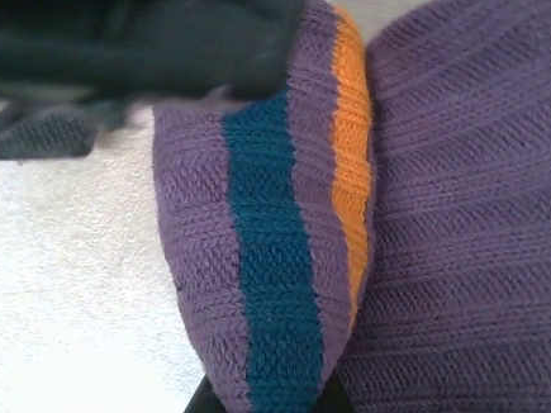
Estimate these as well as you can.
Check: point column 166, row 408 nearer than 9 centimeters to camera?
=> No
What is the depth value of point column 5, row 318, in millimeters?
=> About 127 millimeters
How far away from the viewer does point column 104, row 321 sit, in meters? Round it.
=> About 0.12 meters
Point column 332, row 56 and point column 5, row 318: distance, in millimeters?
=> About 106 millimeters
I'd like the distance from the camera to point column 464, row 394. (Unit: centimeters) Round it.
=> About 9 centimeters
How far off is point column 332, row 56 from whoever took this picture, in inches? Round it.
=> About 3 inches
